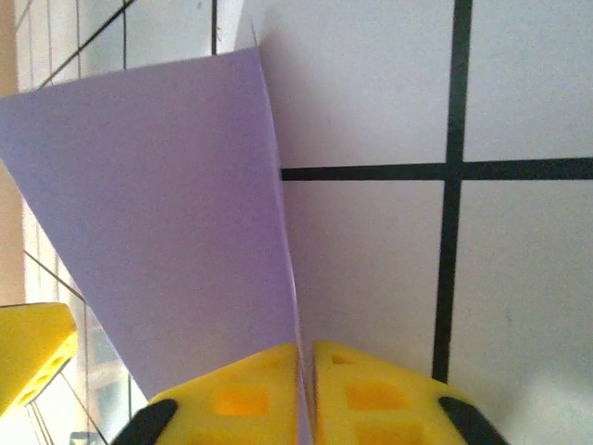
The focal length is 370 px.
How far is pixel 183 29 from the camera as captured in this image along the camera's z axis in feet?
0.54

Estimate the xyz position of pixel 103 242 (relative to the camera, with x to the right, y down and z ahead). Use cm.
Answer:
(-4.9, 0.4, 9.2)

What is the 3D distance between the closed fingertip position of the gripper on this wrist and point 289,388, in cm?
2.6

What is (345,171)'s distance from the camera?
0.10 metres

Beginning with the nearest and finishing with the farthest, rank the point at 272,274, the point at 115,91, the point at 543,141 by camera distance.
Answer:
the point at 543,141, the point at 115,91, the point at 272,274

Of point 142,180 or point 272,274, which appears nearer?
point 142,180

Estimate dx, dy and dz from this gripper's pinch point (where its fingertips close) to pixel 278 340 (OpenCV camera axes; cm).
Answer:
(-0.8, 0.2, 2.3)

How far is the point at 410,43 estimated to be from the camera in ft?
0.28

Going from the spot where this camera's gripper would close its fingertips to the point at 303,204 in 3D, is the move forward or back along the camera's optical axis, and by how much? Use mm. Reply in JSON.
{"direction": "forward", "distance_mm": 22}

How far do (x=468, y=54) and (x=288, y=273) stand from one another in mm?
78

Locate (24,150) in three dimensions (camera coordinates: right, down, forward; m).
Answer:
(-0.063, -0.018, 0.084)

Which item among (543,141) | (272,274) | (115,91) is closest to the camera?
(543,141)

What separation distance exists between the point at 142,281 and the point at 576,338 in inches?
3.82

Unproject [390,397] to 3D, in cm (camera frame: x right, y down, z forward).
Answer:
(1.8, 3.2, 6.9)

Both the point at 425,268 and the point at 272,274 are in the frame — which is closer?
the point at 425,268

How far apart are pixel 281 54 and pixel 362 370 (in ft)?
0.32

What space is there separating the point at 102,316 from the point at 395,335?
7.4 cm

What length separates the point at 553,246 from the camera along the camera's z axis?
68 millimetres

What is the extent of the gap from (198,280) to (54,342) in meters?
0.13

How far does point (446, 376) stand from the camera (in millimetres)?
84

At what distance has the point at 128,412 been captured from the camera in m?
0.24

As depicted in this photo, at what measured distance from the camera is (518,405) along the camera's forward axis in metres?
0.07

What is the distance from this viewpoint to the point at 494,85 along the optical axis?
0.07 meters

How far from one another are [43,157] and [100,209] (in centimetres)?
1.7

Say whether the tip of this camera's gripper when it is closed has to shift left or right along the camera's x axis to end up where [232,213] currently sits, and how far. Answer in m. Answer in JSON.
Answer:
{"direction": "left", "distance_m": 0.022}

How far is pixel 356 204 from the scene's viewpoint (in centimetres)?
10.0
